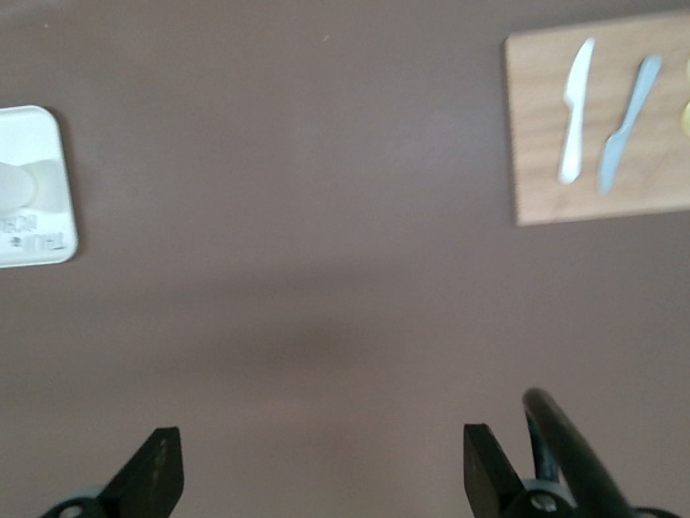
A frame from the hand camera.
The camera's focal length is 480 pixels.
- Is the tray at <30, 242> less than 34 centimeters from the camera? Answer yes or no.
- No
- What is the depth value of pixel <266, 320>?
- 68 centimeters
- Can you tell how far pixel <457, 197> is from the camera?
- 64 centimeters
